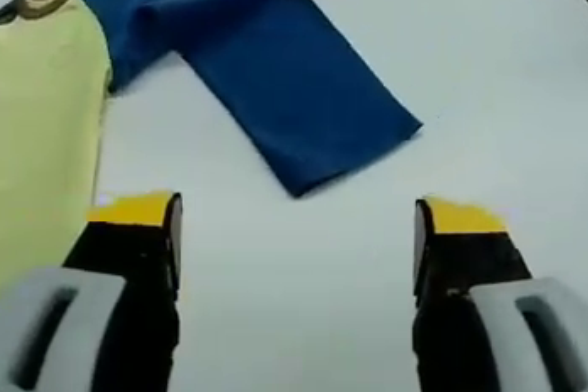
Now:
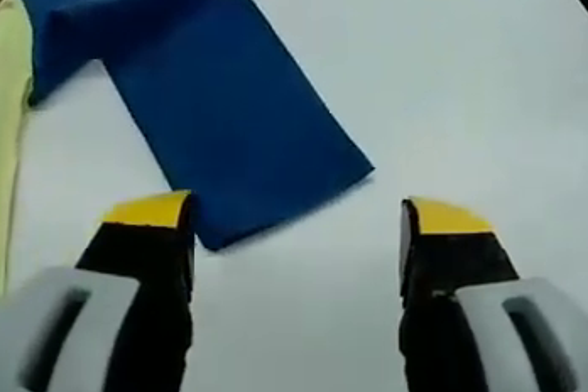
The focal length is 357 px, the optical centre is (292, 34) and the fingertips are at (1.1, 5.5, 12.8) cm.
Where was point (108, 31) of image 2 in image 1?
[186, 27]
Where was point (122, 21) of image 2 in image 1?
[198, 18]
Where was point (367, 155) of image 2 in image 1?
[416, 117]
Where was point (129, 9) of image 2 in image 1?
[203, 8]
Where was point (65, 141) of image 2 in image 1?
[149, 121]
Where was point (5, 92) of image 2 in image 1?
[85, 81]
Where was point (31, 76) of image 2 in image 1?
[110, 67]
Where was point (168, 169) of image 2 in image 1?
[256, 137]
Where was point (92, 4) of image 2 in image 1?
[164, 5]
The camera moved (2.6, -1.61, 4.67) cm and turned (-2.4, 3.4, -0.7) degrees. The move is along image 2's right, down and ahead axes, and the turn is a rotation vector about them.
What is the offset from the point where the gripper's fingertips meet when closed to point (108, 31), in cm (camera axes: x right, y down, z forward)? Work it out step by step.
In image 1: (186, 27)
Lens distortion: too large to triangulate
Estimated depth ≈ 22.6 cm
Right of the camera ≈ -12.8 cm
Down from the camera ≈ -0.2 cm
Offset = (right, down, depth) - fingertips = (-12.8, -0.2, 22.6) - (1.1, 5.5, 12.8) = (-13.9, -5.7, 9.8) cm
If I closed now, would that point be between the fingertips? no
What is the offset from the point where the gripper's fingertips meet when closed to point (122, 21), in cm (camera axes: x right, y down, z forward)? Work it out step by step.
In image 1: (198, 18)
Lens distortion: too large to triangulate
Estimated depth ≈ 23.0 cm
Right of the camera ≈ -11.9 cm
Down from the camera ≈ -0.9 cm
Offset = (right, down, depth) - fingertips = (-11.9, -0.9, 23.0) - (1.1, 5.5, 12.8) = (-13.0, -6.4, 10.2) cm
If I closed now, would that point be between the fingertips? no
